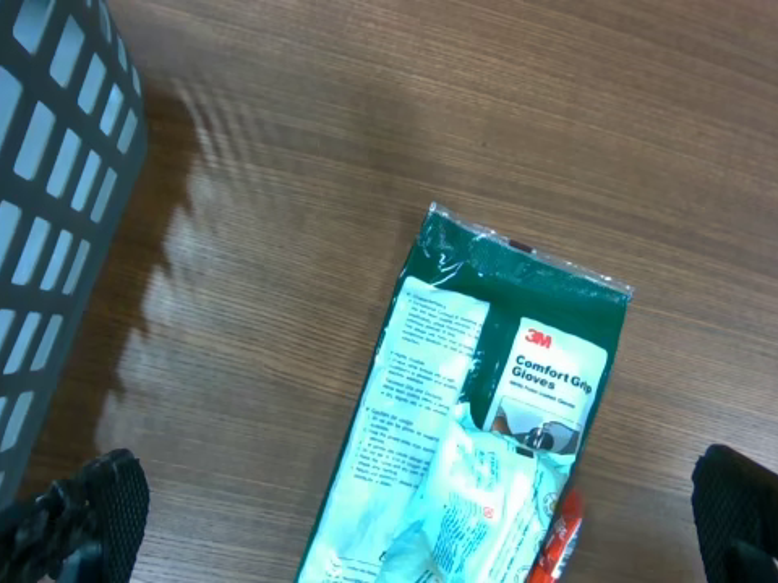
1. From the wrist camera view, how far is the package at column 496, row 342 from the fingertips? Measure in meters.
0.210 meters
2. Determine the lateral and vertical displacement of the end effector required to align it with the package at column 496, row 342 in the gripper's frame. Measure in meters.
right: 0.043 meters and down: 0.085 meters
